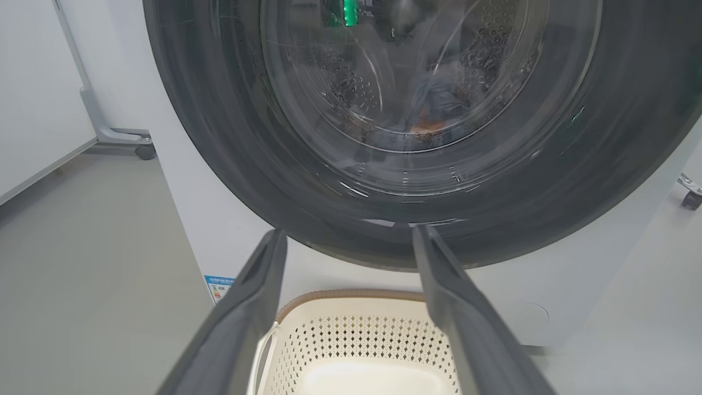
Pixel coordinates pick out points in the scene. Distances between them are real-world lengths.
point-to-point distance the point at (527,141)–the point at (481,37) = 0.122 meters
depth of the point at (527,141) = 0.356 meters
nearer of the point at (218,269) and the point at (85,21) = the point at (218,269)
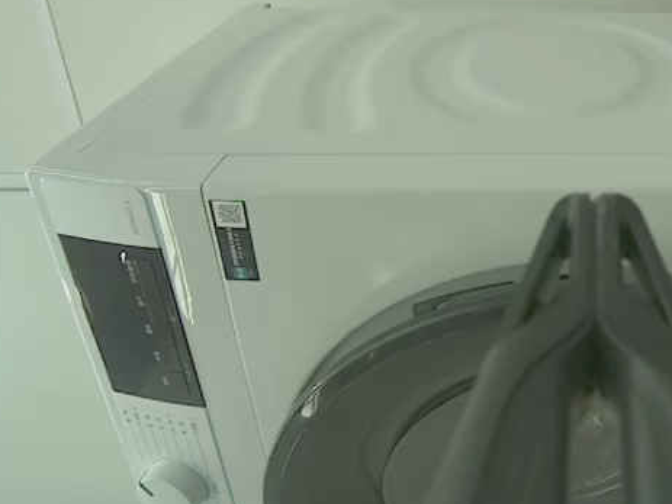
point-to-point distance the point at (169,10)–the point at (115,74) = 0.136 meters
depth of the point at (581,167) = 0.492 meters
nearer of the point at (115,488) and the point at (264,106) = the point at (264,106)
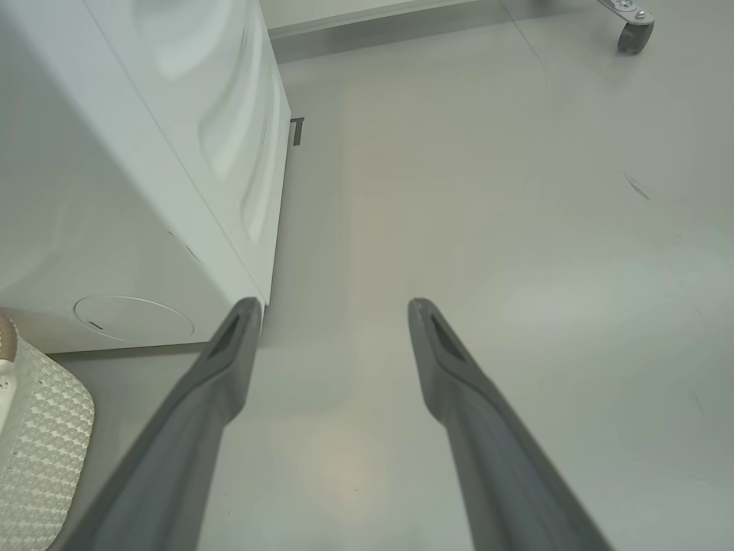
point-to-point distance the point at (454,272)–the point at (569,128) = 0.316 meters
depth of the point at (310,413) = 0.382 meters
nearer of the point at (569,128) and the point at (171,488) = the point at (171,488)
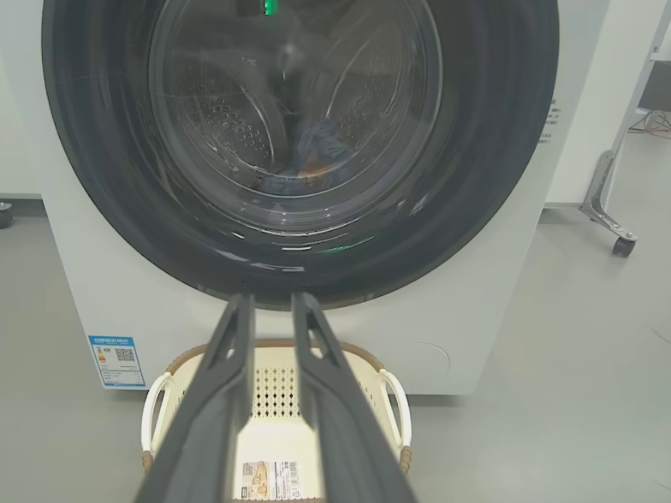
point-to-point distance the point at (656,358)–the point at (365,254) = 0.707 meters
depth of the point at (231,241) = 0.476 meters
nearer of the point at (360,318) and the point at (107,277) = the point at (107,277)
